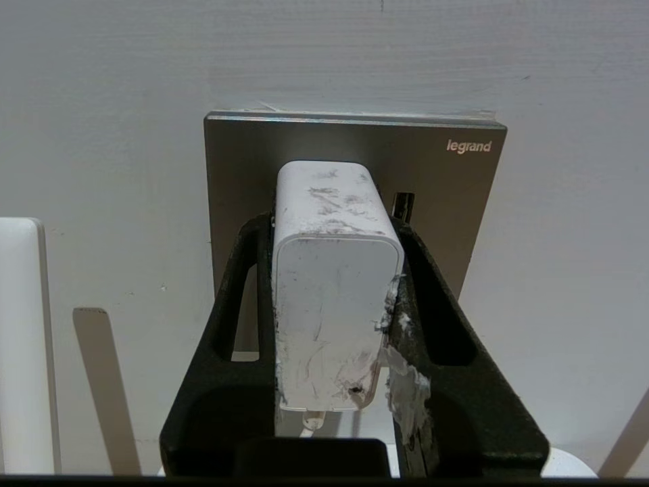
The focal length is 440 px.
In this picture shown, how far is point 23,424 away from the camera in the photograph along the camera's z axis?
0.181 meters

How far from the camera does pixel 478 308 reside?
170mm

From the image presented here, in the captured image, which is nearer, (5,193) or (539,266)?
(5,193)

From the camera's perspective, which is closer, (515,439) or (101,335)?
(515,439)

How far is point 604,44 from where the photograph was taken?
0.130 meters

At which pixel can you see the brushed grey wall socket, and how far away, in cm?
(462, 203), 14.1 cm

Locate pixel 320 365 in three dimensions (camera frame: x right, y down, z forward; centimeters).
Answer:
(-0.1, 3.2, 11.4)

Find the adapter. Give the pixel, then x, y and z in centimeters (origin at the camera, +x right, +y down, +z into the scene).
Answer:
(334,297), at (0.2, 1.3, 10.3)

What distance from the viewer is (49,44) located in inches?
4.55

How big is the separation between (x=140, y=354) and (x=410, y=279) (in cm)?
11.9

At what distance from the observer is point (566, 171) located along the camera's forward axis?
0.480 feet

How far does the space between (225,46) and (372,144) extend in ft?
0.162

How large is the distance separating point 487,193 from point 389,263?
5.7 cm

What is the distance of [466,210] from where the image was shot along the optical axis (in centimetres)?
14.2

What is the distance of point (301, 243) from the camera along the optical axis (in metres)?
0.095

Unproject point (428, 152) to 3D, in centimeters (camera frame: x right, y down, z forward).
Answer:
(3.0, -2.6, 13.1)

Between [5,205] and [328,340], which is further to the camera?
[5,205]

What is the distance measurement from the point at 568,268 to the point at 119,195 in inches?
6.19

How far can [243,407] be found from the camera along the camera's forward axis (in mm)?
71
